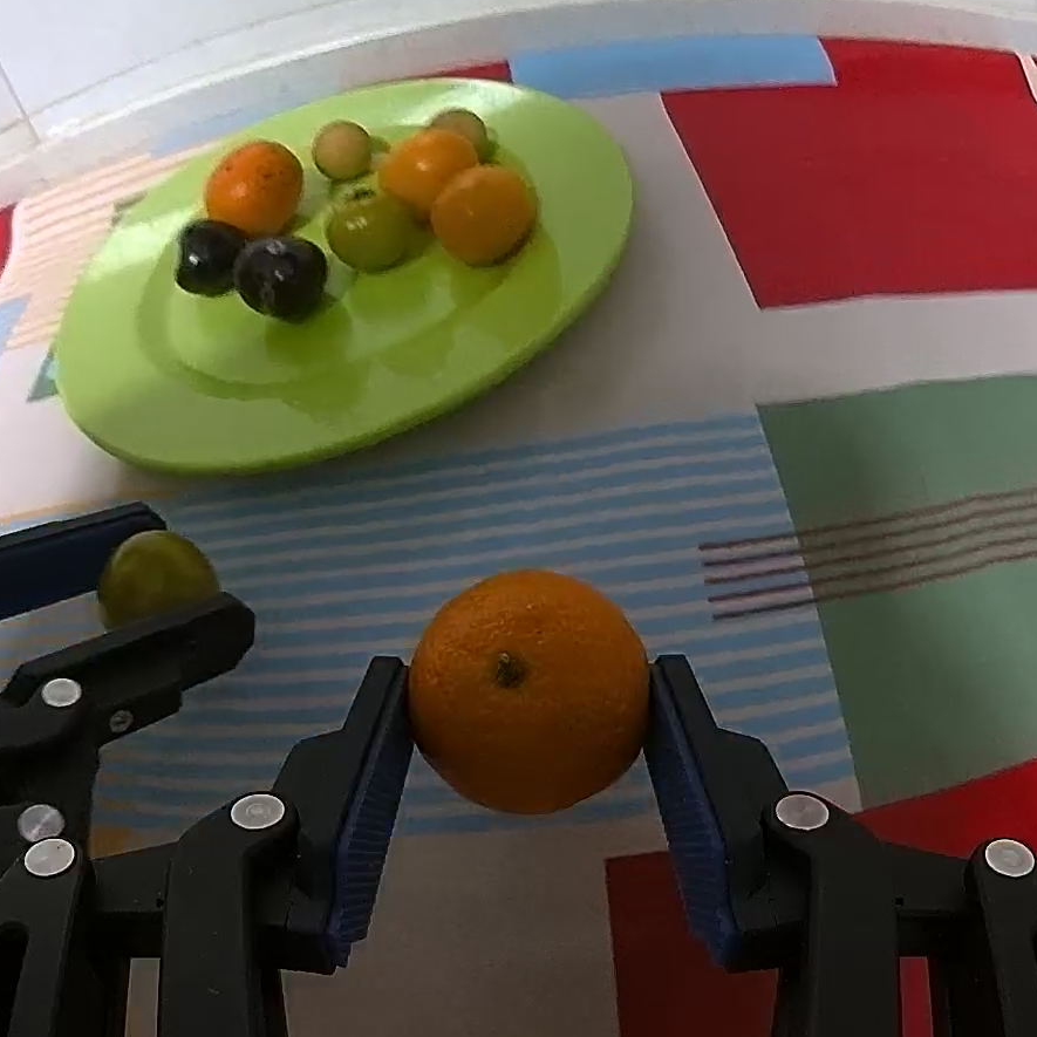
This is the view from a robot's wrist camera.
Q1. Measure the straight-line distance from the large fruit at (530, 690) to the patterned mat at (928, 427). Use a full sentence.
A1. The 3D distance between the large fruit and the patterned mat comes to 14.8 cm.

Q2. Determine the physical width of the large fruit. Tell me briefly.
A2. The large fruit measures 3.5 cm across.

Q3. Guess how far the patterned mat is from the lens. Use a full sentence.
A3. The z-distance from the camera to the patterned mat is 18.1 cm.

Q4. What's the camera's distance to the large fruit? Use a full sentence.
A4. In this image, the depth of the large fruit is roughly 9.6 cm.

